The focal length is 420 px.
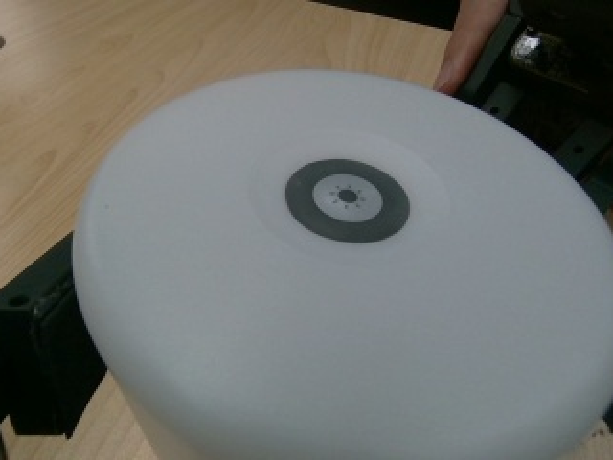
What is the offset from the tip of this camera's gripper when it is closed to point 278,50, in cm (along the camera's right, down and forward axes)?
(-2.6, -16.6, 25.2)

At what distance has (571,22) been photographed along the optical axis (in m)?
0.124

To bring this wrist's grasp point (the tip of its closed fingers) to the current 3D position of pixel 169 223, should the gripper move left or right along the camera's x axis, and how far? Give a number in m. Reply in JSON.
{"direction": "left", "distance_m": 0.022}

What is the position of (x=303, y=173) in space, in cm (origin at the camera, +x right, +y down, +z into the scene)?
(-0.1, -1.0, 7.3)

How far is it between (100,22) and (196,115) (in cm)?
38.0

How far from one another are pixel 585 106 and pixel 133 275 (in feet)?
0.490

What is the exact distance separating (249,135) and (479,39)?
0.115 meters

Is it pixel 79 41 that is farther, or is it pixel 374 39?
pixel 374 39

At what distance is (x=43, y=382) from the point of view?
0.218 ft

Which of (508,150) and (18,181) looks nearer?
(508,150)

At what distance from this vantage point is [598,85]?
136mm

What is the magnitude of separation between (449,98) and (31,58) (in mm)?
358

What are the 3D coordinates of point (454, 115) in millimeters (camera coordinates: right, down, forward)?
(30, -24, 88)

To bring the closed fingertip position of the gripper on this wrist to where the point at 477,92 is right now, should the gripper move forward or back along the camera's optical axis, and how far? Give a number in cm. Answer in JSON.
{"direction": "forward", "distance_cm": 4.0}

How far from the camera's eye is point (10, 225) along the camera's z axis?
203 millimetres

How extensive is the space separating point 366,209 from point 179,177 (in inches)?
1.27

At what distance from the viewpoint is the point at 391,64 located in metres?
0.369

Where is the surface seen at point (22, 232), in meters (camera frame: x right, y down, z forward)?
(-0.146, 0.001, 0.201)

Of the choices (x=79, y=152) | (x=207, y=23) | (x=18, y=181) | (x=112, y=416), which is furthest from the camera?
(x=207, y=23)

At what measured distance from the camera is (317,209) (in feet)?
0.225

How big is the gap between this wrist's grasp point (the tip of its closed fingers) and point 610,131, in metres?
0.104

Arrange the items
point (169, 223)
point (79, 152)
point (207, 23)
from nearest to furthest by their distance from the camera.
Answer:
point (169, 223), point (79, 152), point (207, 23)

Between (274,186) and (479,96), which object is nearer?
(274,186)

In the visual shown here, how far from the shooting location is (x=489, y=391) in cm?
5.2

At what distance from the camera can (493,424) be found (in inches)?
1.95

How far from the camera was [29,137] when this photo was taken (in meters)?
0.253

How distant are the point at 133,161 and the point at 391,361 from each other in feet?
0.177
